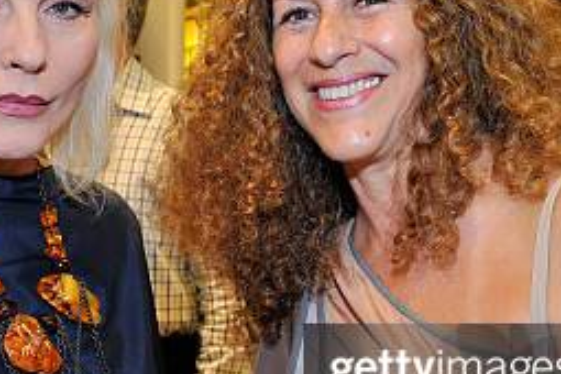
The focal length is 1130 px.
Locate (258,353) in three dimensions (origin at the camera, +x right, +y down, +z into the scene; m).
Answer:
(-0.03, 0.24, 1.61)

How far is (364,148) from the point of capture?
1.43m

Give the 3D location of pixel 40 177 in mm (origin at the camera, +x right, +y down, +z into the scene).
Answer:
(-307, -13, 1434)

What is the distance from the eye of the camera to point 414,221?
1.43m

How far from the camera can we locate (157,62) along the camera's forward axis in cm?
789

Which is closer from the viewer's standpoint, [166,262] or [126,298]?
[126,298]

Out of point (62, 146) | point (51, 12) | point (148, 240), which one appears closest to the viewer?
point (51, 12)

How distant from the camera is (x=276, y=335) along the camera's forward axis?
160 cm

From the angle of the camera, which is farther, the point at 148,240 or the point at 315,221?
the point at 148,240

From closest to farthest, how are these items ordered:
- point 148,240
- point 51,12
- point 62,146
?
point 51,12, point 62,146, point 148,240

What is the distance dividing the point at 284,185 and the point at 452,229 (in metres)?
0.32

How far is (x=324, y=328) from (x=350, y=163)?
0.22 m

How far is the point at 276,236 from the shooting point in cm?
161

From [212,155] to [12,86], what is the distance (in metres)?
0.54

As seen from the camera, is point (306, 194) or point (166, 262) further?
point (166, 262)

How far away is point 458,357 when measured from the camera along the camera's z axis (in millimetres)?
1373

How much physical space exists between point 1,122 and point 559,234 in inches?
24.7

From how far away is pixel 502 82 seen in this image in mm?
1442

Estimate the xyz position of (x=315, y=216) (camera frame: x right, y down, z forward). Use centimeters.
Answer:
(5, 4, 163)

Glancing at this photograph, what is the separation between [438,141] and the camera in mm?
1449

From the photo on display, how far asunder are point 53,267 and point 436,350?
1.57 ft

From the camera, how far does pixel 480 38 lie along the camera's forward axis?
1453 mm

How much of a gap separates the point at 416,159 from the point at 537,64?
0.65ft
